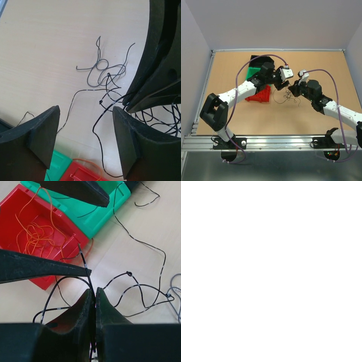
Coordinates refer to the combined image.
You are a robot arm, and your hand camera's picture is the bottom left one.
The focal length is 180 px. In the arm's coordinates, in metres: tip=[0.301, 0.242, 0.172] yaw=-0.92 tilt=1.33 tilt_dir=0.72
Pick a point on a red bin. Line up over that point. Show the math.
Red bin: pixel (62, 222)
Going straight down, the gripper lands at: (121, 319)
Error right in the image ~ -0.082 m
Error up in the image ~ 0.154 m
Image right, in the arm's axes = (cos(yaw), sin(yaw)) = (cos(-0.92), sin(-0.92)) = (0.606, -0.796)
Image up, in the arm's axes = (-sin(yaw), cos(yaw)) = (0.796, 0.606)
Move = error right * image right + error up * image up = -0.082 * (0.606, -0.796) + 0.154 * (0.796, 0.606) = (0.073, 0.159) m
New position = tip + move = (0.301, 0.242) + (0.073, 0.159) = (0.374, 0.401) m
Length of the move = sqrt(0.073**2 + 0.159**2) = 0.175 m
Lined up before the move (within 0.02 m)? 0.175 >= 0.02, so no
